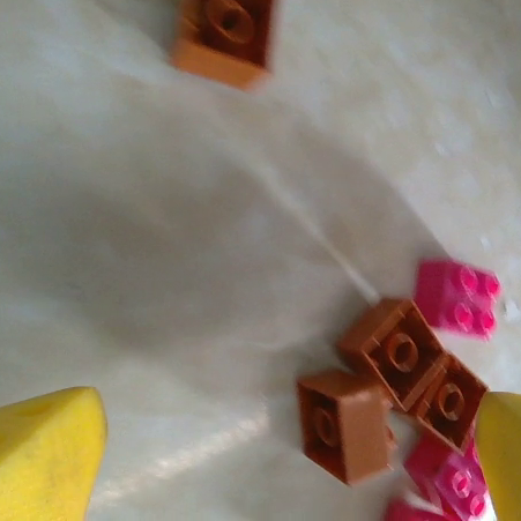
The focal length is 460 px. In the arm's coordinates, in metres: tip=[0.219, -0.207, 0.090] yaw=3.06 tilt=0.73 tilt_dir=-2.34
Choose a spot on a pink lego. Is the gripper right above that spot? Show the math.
Pink lego: pixel (458, 295)
Spot straight below the gripper: (182, 359)
Error right in the picture ~ 0.116 m
Error up in the picture ~ 0.022 m
Picture right, in the arm's axes = (cos(yaw), sin(yaw)) = (cos(3.06), sin(3.06)) = (-0.997, 0.082)
Picture up, in the arm's axes = (-sin(yaw), cos(yaw)) = (-0.082, -0.997)
Move = error right * picture right + error up * picture up = 0.116 * (-0.997, 0.082) + 0.022 * (-0.082, -0.997) = (-0.117, -0.012) m
New position = tip + move = (0.219, -0.207) + (-0.117, -0.012) = (0.102, -0.219) m
Length of the move = sqrt((-0.117)**2 + (-0.012)**2) = 0.118 m
Lined up (within 0.02 m)? 0.118 >= 0.02, so no
